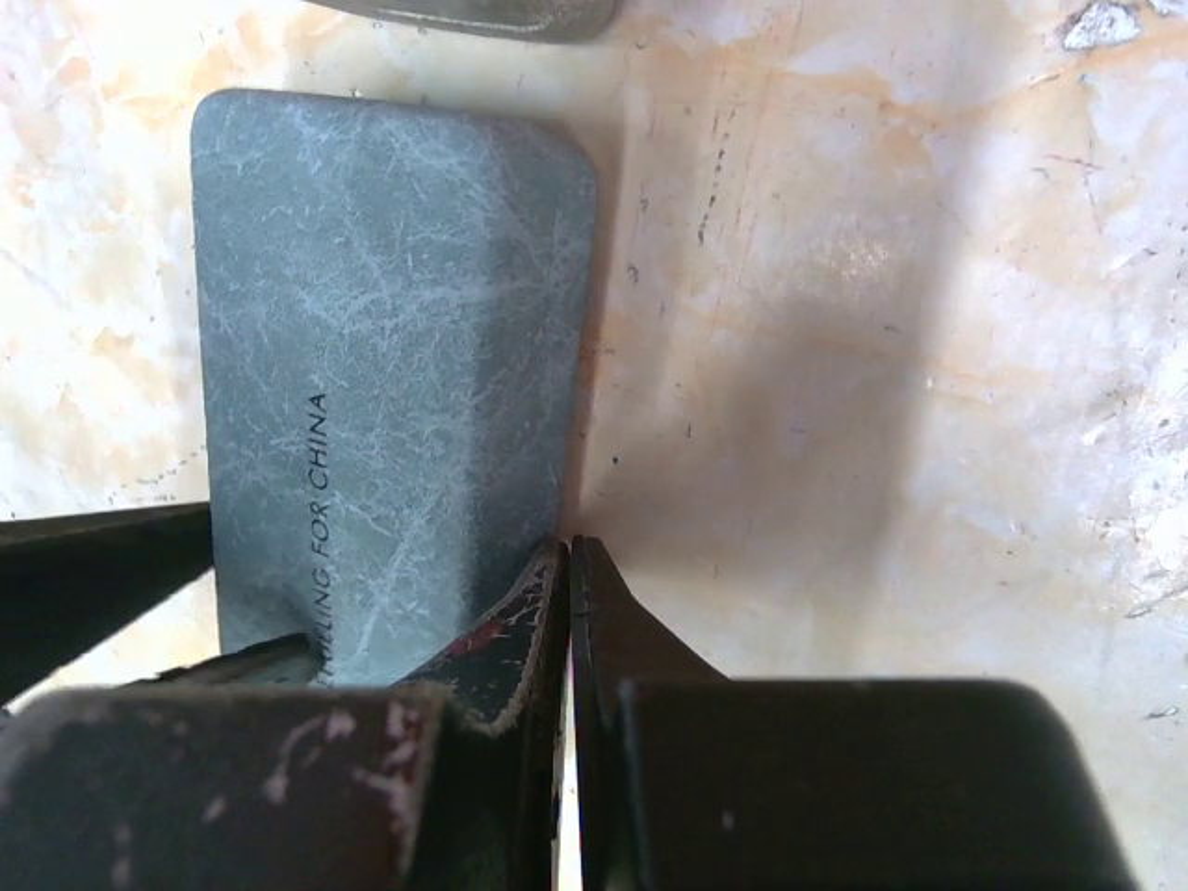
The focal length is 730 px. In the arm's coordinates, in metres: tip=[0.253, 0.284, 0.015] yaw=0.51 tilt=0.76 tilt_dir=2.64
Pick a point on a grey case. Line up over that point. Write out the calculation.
Grey case: pixel (394, 251)
Going straight down, the gripper lands at: (582, 545)
Offset right in the picture: about -0.012 m
Offset up in the picture: about 0.058 m
Picture right, in the arm's axes = (cos(yaw), sin(yaw)) = (cos(0.51), sin(0.51)) = (0.873, 0.488)
Picture up, in the arm's axes = (-sin(yaw), cos(yaw)) = (-0.488, 0.873)
Move = offset right * picture right + offset up * picture up = -0.012 * (0.873, 0.488) + 0.058 * (-0.488, 0.873) = (-0.039, 0.045) m
Target = tip + move = (0.253, 0.284) + (-0.039, 0.045) = (0.214, 0.329) m
Length of the move = sqrt((-0.039)^2 + 0.045^2) = 0.060 m
Lined up before the move (within 0.02 m)? 0.060 >= 0.02, so no
